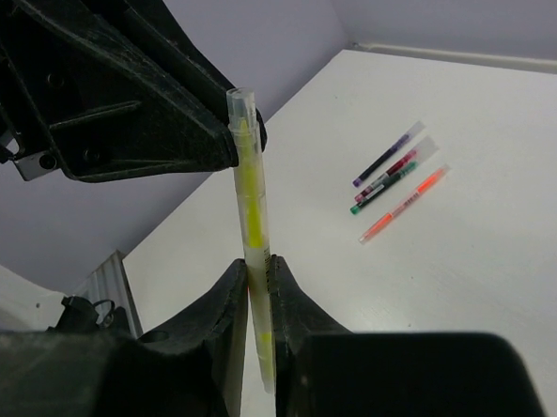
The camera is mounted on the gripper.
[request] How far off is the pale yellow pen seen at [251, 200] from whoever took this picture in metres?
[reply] 0.123 meters
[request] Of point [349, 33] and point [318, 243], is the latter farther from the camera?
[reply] no
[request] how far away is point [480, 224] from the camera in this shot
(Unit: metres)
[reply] 0.424 meters
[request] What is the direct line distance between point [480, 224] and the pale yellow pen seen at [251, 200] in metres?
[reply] 0.385 meters
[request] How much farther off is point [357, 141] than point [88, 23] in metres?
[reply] 0.514 meters
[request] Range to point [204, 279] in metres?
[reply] 0.625 meters
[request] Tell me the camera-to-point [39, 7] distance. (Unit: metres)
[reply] 0.115 meters
